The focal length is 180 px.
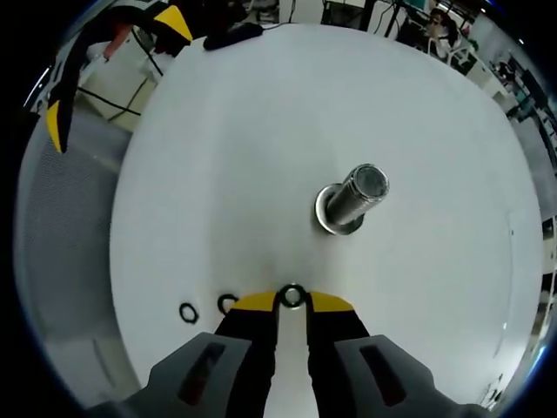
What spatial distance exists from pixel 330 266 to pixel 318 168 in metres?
0.08

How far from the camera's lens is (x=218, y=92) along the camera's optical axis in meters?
0.17

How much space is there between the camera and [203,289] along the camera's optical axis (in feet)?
0.41

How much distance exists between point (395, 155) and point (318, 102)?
9.4 centimetres

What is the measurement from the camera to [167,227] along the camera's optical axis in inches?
5.32

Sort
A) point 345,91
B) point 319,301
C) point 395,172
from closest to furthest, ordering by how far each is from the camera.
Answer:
point 319,301
point 395,172
point 345,91

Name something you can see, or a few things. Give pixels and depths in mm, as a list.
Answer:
- bolt [350, 200]: 82 mm
- white table [218, 174]: 145 mm

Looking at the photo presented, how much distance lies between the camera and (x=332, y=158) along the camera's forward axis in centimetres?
14.8

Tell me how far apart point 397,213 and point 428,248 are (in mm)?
48

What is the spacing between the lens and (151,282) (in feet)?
0.41

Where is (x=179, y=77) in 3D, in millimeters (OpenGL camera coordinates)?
(-157, 203, -186)

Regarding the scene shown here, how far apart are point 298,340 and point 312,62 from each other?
307 millimetres

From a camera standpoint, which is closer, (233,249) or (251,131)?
(233,249)

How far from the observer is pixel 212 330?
11.6 centimetres

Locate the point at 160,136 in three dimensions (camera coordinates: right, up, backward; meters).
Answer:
(-0.138, 0.086, -0.159)

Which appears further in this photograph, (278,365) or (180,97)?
(180,97)

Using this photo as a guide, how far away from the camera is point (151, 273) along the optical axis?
0.413 ft

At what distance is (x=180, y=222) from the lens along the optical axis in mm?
136
